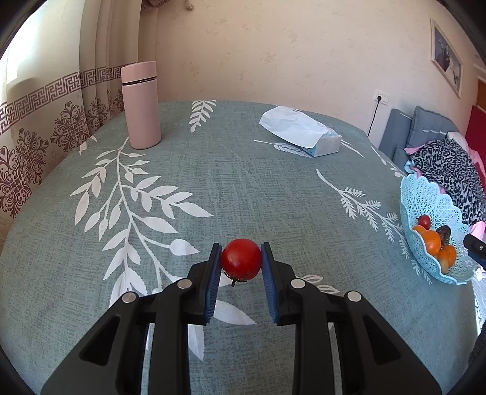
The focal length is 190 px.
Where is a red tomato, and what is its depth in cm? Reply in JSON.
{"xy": [241, 258], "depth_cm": 10.4}
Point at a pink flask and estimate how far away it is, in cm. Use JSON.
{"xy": [141, 104], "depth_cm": 25.1}
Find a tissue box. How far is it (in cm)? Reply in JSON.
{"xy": [301, 130], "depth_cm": 30.9}
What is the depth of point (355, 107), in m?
1.01
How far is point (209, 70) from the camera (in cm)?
81.7
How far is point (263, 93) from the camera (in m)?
0.94
